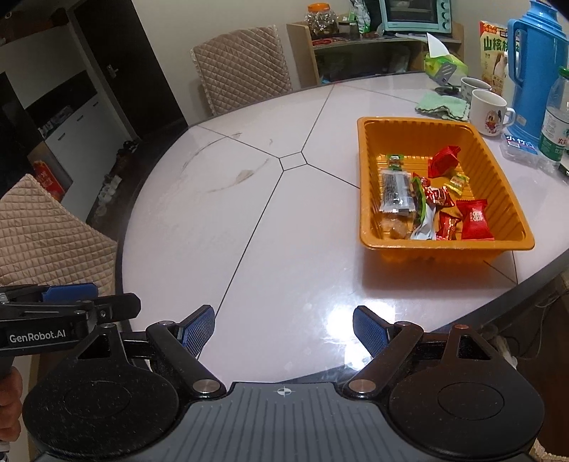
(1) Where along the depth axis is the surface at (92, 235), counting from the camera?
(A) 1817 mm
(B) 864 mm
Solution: B
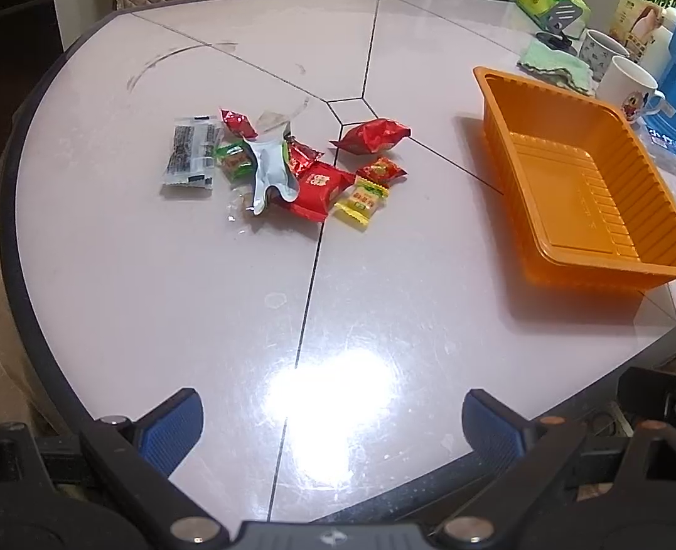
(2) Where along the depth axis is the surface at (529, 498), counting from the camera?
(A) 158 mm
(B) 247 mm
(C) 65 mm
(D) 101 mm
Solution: C
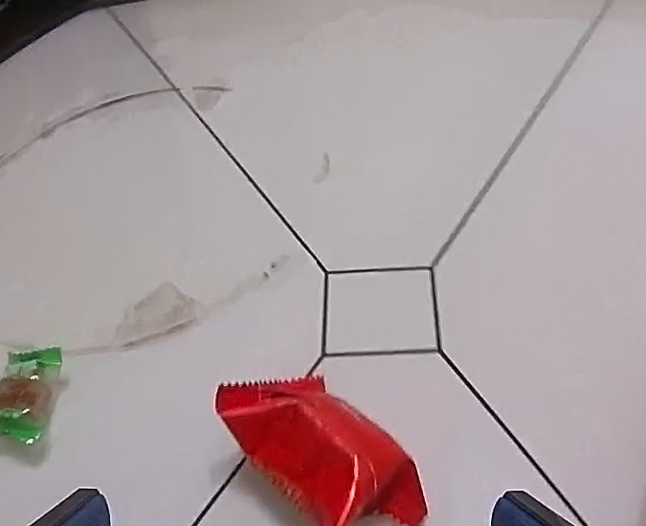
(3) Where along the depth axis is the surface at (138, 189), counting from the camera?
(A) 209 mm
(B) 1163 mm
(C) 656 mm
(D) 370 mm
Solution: D
